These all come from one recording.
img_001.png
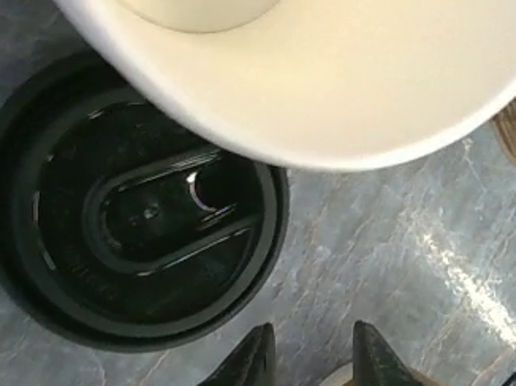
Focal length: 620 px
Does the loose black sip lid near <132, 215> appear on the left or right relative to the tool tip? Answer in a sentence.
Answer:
The side of the gripper that the loose black sip lid near <132, 215> is on is the left.
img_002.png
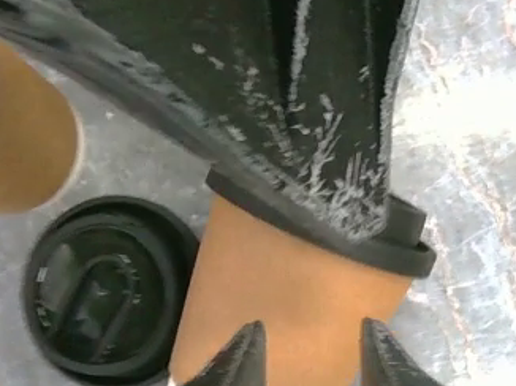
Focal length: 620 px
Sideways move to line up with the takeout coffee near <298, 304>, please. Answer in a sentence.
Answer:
The lateral shift required before the jaws line up with the takeout coffee near <298, 304> is 5mm left.
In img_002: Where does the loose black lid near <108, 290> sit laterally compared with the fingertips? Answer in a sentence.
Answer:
The lateral move that lines the hand up with the loose black lid near <108, 290> is 90mm left.
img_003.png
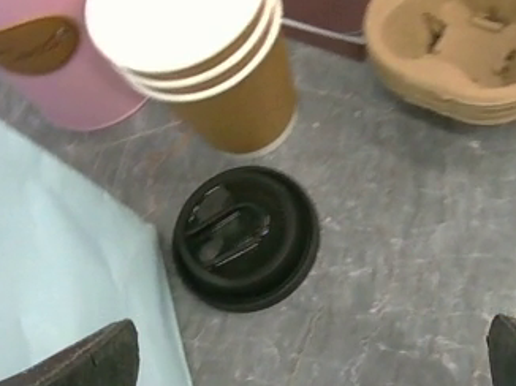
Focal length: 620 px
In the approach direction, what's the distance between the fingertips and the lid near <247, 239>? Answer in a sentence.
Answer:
The approach-axis offset between the TCP and the lid near <247, 239> is 151mm.
